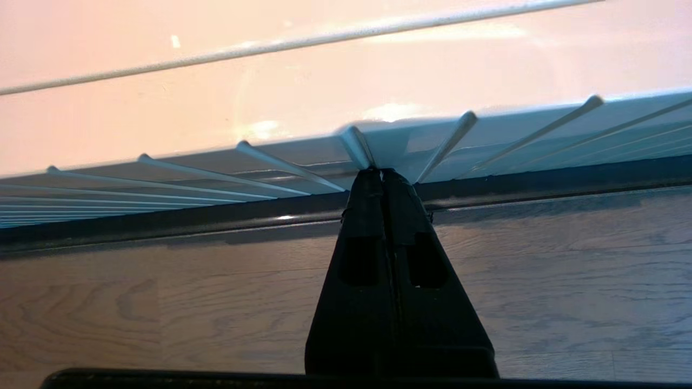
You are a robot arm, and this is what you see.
[request] From where this photo was taken, how far away is point <574, 288> (cm)? Leave out the unit.
[reply] 45.6
[request] Give the depth of point <518, 322> relative to the camera. I need it in cm. Leave out the unit.
[reply] 46.2
[request] Find the distance between point <636, 342> and the camera. I need it in cm. Leave out the unit.
[reply] 44.4
